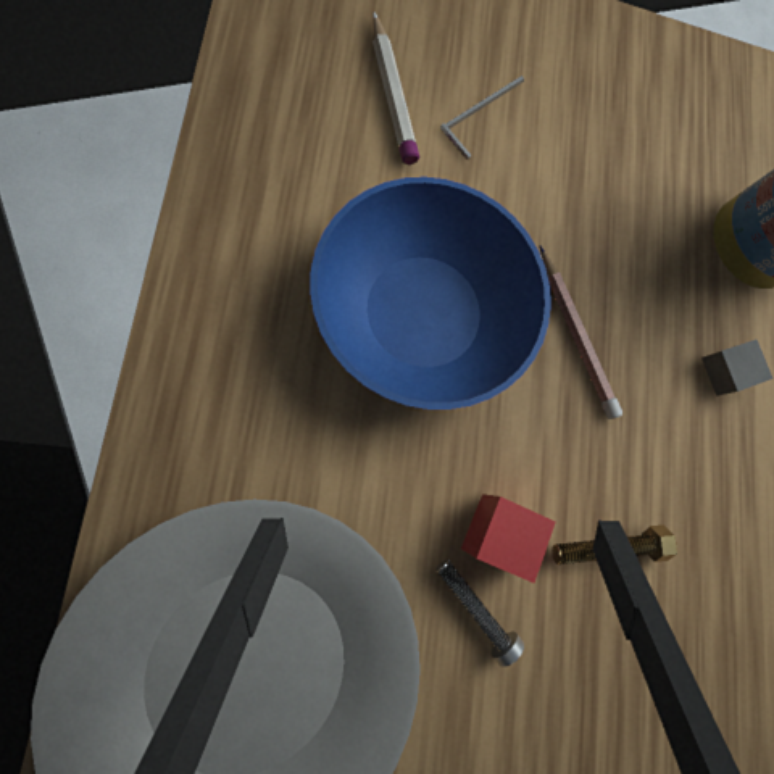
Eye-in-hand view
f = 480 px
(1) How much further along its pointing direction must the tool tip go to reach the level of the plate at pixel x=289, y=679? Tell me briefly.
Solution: 2.2 cm more.
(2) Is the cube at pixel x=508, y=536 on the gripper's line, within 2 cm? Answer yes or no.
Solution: No
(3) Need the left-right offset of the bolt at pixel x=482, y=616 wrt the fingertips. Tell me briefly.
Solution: 1.9 cm right.
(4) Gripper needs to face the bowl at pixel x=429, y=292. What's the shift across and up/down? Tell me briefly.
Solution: 0.6 cm left and 3.6 cm up, then it's aligned.
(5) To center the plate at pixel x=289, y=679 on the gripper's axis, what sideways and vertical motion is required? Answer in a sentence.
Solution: Correction is 6.5 cm left and 10.1 cm down.
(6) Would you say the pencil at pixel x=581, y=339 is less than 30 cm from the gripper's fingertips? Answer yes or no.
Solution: Yes
